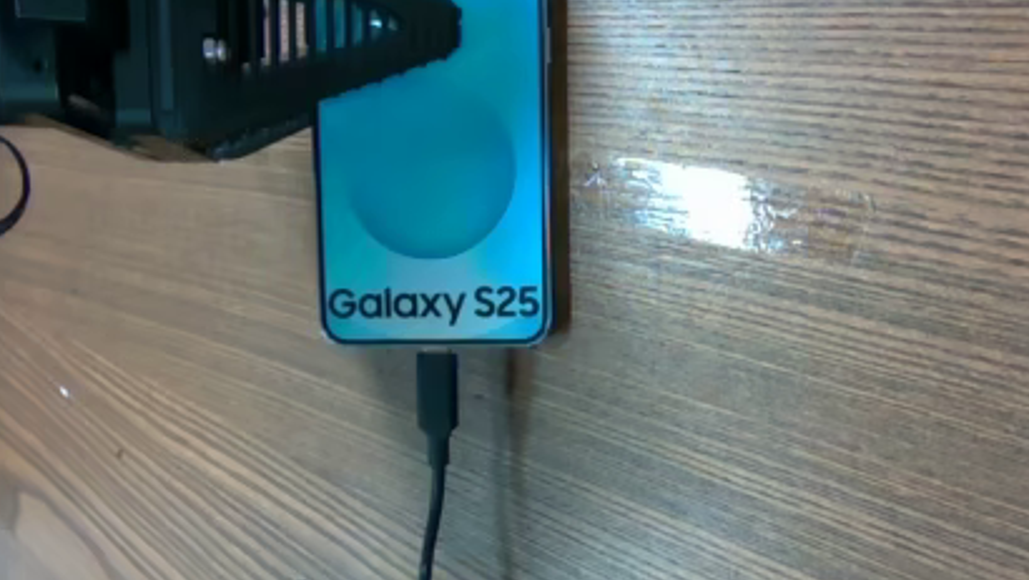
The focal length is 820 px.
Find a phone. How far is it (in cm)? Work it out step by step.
Pixel: (430, 141)
Edges: (320, 116), (548, 113)
Span in pixels = sqrt((548 - 320)**2 + (116 - 113)**2) = 228 px
Physical span ~ 6.8 cm
Distance from the camera = focal length * physical span / span in pixels = 820 * 6.8 / 228 = 24.5 cm
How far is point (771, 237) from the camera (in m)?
0.20
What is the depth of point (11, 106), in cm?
17.6
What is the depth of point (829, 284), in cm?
19.0
